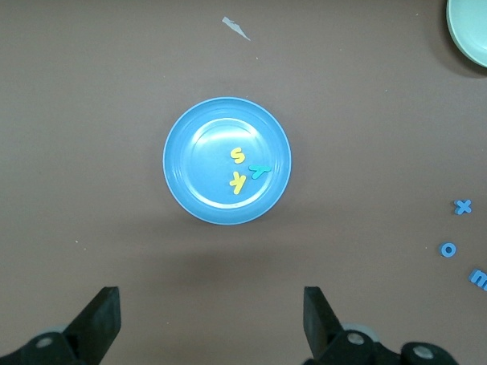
**If I want the fingers aimed exactly at the blue plate near (227,150), how do I shift them without going forward?
A: 0.00 meters to the right, then 0.07 meters down
B: 0.00 meters to the right, then 0.07 meters up**
B

